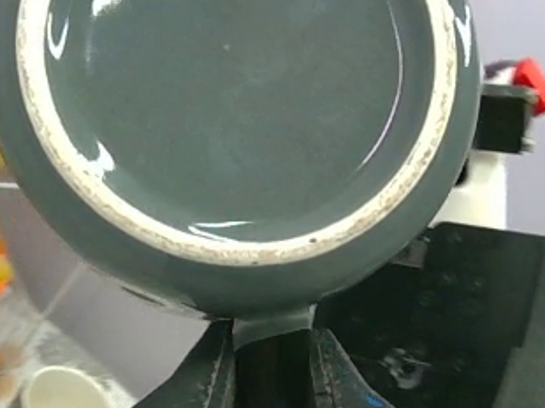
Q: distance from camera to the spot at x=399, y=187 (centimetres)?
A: 11.1
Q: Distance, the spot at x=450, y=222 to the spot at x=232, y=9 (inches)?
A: 6.2
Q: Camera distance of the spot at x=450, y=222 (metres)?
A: 0.251
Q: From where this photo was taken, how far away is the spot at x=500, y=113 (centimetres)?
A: 24.0
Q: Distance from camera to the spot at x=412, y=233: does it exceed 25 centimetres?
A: no
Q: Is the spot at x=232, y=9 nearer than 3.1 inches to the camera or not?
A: no
